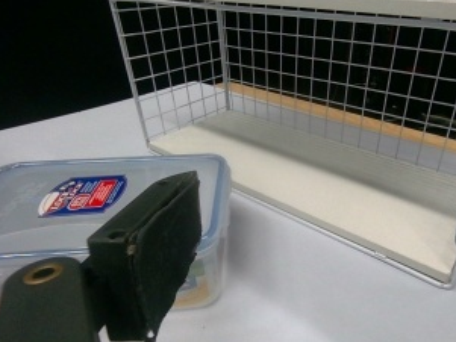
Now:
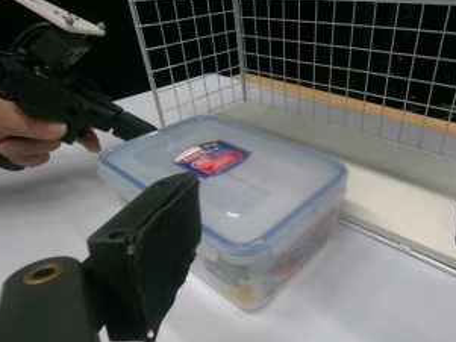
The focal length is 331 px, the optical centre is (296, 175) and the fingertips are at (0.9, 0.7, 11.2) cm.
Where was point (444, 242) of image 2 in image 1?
[418, 250]
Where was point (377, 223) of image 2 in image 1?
[355, 231]
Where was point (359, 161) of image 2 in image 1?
[339, 171]
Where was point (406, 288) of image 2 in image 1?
[380, 294]
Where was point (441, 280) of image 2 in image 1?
[412, 286]
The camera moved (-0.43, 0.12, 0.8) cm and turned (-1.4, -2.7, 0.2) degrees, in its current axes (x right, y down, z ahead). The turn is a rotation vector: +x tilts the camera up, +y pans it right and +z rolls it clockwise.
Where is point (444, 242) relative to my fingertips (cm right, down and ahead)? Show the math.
Same point in image 1: (418, 250)
Lens distortion: small
Without the rotation = (418, 250) rotated by (1.4, 2.7, -0.2) degrees = (436, 242)
Parallax in x = 436 − 444 = -8 px, too small to triangulate
Estimated depth ≈ 26.4 cm
Right of the camera ≈ 11.9 cm
Down from the camera ≈ 5.5 cm
From the fingertips = (right, down, depth) − fingertips = (11.9, 5.5, 26.4) − (0.9, 0.7, 11.2) = (11.0, 4.8, 15.2) cm
If I closed now, would that point be between the fingertips? no
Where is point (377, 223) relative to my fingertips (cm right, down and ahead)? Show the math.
Same point in image 1: (355, 231)
Lens distortion: small
Without the rotation = (355, 231) rotated by (1.4, 2.7, -0.2) degrees = (371, 223)
Parallax in x = 371 − 377 = -6 px, too small to triangulate
Estimated depth ≈ 28.6 cm
Right of the camera = (x − centre x) × depth / focal length = (377 − 296) × 28.6 / 331 = 7.0 cm
Down from the camera = (y − centre y) × depth / focal length = (223 − 175) × 28.6 / 331 = 4.1 cm
From the fingertips = (right, down, depth) − fingertips = (7.0, 4.1, 28.6) − (0.9, 0.7, 11.2) = (6.1, 3.4, 17.4) cm
If I closed now, would that point be between the fingertips? no
